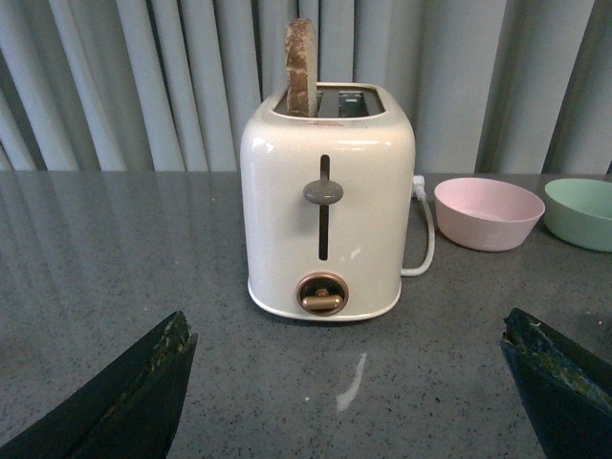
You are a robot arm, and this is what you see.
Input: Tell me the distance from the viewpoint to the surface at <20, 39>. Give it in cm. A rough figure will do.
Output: about 54 cm
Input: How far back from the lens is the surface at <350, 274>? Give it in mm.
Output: about 279 mm
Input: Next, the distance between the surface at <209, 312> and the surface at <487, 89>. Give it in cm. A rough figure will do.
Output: about 50 cm
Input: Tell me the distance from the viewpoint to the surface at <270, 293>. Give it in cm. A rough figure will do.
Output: about 30 cm
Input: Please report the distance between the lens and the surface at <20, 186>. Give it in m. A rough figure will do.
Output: about 0.57 m
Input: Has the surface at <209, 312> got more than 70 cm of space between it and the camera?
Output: no
